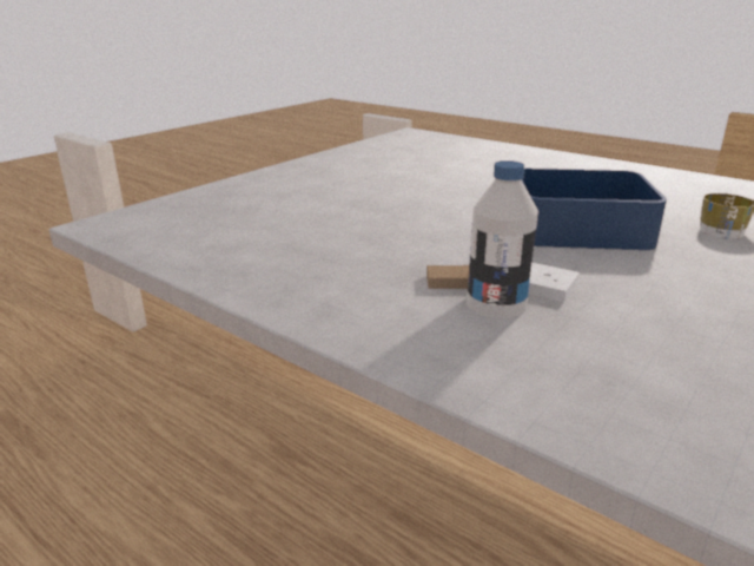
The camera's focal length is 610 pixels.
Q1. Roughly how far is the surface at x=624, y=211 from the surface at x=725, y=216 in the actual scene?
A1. ~6 inches

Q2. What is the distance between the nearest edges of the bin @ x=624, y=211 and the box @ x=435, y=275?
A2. ~5 inches

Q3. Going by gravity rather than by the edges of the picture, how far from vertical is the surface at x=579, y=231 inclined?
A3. ~0 degrees

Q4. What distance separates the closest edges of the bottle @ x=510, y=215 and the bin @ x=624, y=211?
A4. ~6 inches

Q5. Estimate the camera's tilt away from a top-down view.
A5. ~64 degrees

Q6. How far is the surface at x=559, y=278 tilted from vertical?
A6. ~90 degrees

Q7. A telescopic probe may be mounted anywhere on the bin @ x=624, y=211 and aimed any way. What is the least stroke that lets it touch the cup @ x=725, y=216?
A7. ~3 inches

